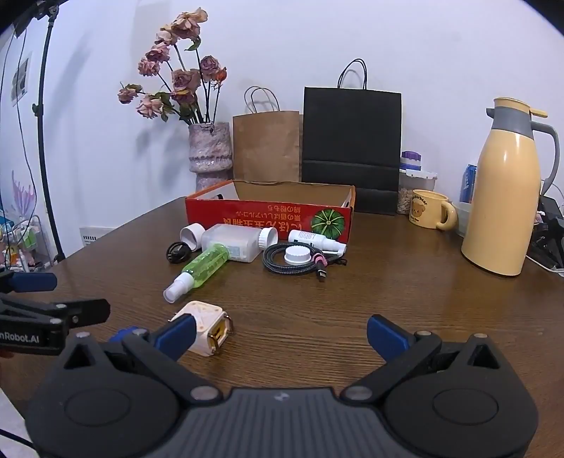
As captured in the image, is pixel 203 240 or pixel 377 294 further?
pixel 203 240

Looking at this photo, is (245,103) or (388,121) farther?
(245,103)

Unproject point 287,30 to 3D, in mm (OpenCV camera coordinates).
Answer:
(12, -686, 585)

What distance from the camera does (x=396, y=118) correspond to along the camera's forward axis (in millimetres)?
548

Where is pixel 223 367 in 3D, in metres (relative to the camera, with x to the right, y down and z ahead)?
(-0.053, 0.101, 0.215)

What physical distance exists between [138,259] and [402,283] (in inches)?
17.06

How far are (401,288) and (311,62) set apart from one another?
0.685 m

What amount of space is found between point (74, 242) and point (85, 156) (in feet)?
1.792

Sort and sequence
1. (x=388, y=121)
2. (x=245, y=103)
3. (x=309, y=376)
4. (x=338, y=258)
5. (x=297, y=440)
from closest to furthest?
(x=297, y=440) → (x=309, y=376) → (x=338, y=258) → (x=388, y=121) → (x=245, y=103)

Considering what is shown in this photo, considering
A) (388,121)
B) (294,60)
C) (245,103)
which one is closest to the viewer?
(388,121)

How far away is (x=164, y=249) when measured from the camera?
0.449 meters

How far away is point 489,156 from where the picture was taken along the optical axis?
0.324 metres

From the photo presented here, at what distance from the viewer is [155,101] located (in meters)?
0.570

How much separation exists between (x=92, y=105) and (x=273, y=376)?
1.301m

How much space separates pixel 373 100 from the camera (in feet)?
1.798

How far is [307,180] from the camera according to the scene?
0.669 metres

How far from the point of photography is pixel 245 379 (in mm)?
204

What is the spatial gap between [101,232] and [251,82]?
984 mm

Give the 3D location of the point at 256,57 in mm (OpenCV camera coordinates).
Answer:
(-85, -612, 644)

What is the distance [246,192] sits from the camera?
2.307ft

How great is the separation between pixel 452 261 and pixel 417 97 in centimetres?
52.1

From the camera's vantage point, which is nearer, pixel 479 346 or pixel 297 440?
pixel 297 440

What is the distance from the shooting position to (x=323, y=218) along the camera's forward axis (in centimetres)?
44.5
